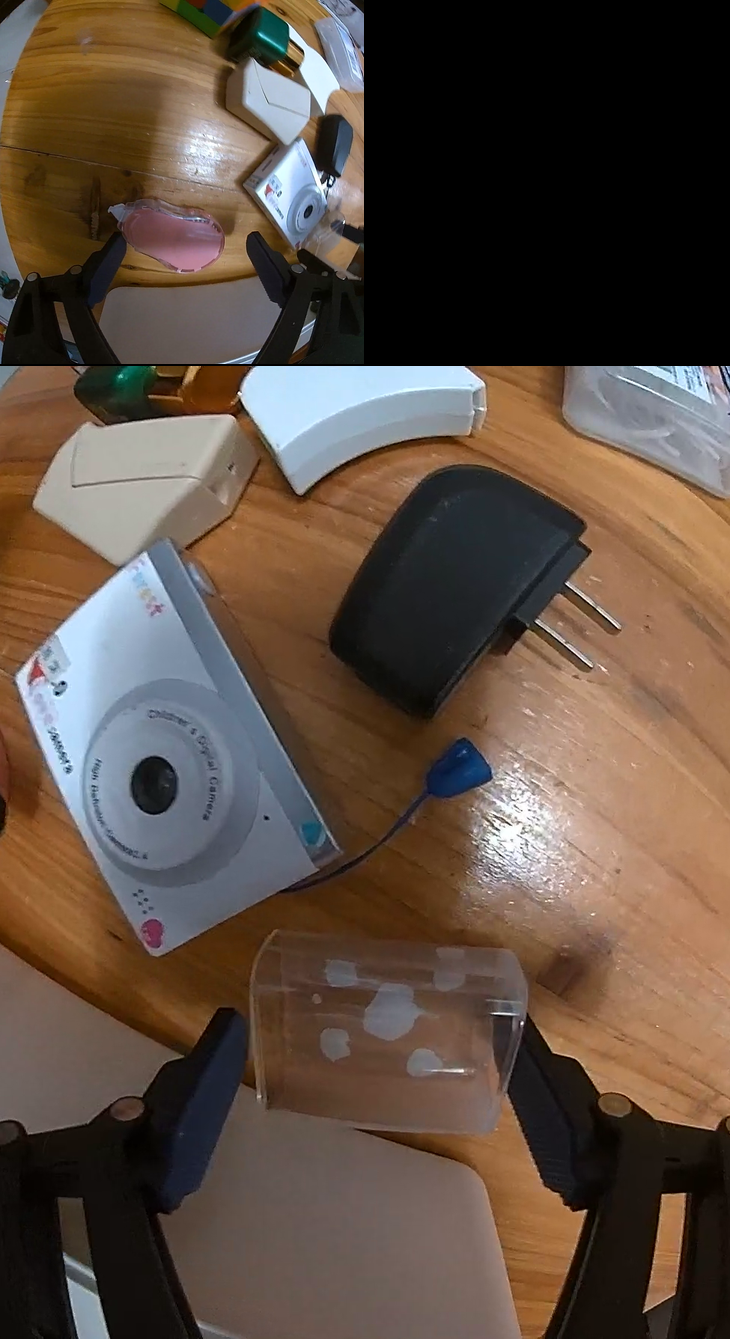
Which is the far one, the point at x=227, y=221 or the point at x=282, y=271? point at x=227, y=221
How far do you reckon the point at x=282, y=271 is from the point at x=151, y=295, in millimetres? 113
Work out how far the point at x=151, y=295 is from the camera's viewpoint. Measure in millimetres. 126
